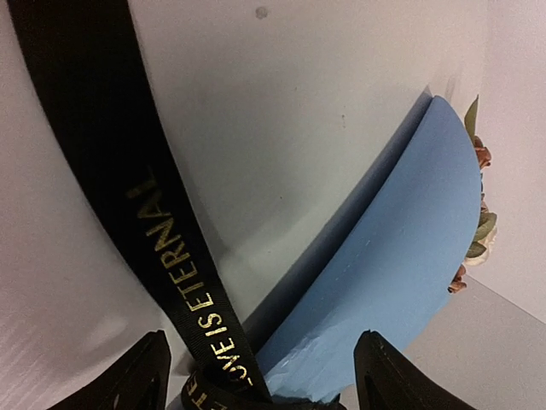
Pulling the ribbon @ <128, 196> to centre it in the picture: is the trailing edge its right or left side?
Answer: left
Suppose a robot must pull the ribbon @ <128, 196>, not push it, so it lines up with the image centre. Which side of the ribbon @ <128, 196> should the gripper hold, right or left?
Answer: right
